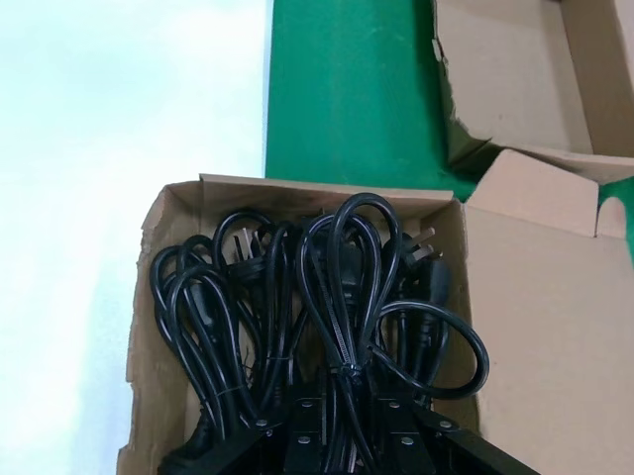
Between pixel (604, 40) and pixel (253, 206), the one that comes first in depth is pixel (253, 206).
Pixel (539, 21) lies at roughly 0.437 metres from the camera.
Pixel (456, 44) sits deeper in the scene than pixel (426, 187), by 0.052 metres.
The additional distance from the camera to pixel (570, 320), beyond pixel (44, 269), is 0.062 metres.
